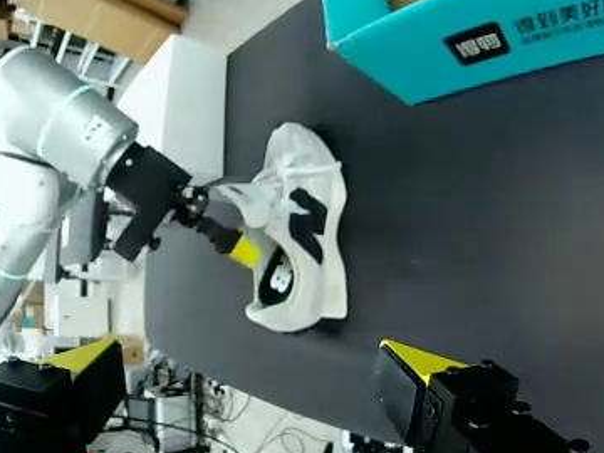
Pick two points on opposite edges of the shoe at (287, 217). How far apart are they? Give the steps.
Physical size ≈ 25.6 cm
Edge pixels: (270, 140), (313, 325)
Apparent size = sqrt((313 - 270)^2 + (325 - 140)^2) = 190 px
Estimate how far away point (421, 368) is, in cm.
8.4
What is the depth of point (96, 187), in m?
0.36
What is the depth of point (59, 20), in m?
2.91
